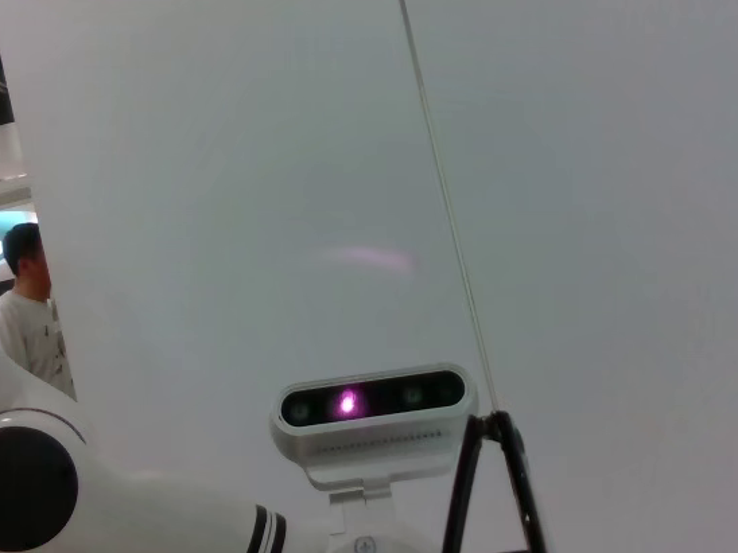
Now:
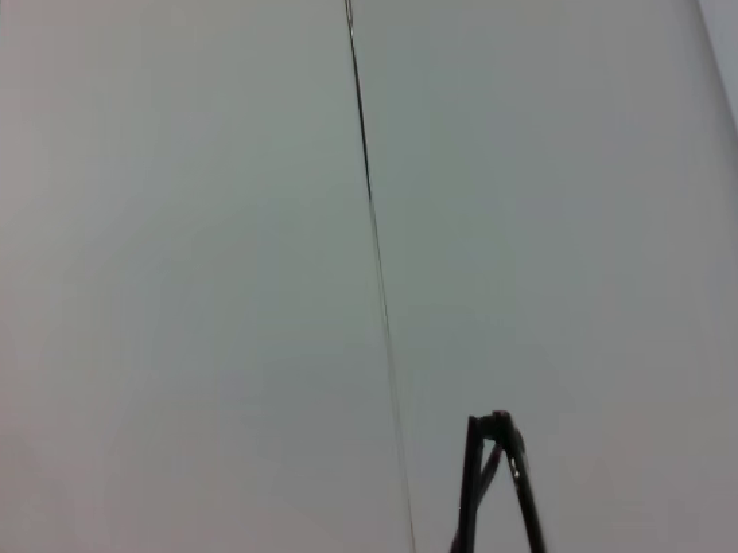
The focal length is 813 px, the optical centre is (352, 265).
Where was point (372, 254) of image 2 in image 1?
[401, 20]
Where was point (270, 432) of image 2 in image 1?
[321, 222]
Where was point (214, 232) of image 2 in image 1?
[230, 18]
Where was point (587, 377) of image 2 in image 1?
[644, 122]
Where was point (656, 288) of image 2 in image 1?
[718, 12]
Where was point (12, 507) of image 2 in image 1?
[90, 320]
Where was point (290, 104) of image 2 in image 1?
out of view
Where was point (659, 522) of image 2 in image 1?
[722, 259]
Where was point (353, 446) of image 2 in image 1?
[405, 224]
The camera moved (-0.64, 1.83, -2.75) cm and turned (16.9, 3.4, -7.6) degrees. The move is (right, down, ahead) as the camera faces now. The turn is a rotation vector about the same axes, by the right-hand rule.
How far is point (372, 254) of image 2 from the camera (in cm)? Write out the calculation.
Match in image 1: (401, 20)
Lens distortion: small
Corrected for the turn = (401, 20) rotated by (-16.9, -3.4, 7.6) degrees = (366, 272)
Parallax in y = 272 - 254 = 18 px
Pixels from centre = 272 - 265 = 7 px
Depth = (focal length · move down - pixels from centre · move ahead) / parallax = (813 · 1.83 - 7 · (-2.75)) / 18 = (1487.79 - (-19.25)) / 18 = 1507.04 / 18 = 83.7 cm
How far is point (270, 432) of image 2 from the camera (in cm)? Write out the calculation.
Match in image 1: (321, 222)
Lens distortion: small
Corrected for the turn = (321, 222) rotated by (-16.9, -3.4, 7.6) degrees = (261, 458)
Parallax in y = 458 - 432 = 26 px
Pixels from centre = 458 - 265 = 193 px
Depth = (focal length · move down - pixels from centre · move ahead) / parallax = (813 · 1.83 - 193 · (-2.75)) / 26 = (1487.79 - (-530.75)) / 26 = 2018.54 / 26 = 77.6 cm
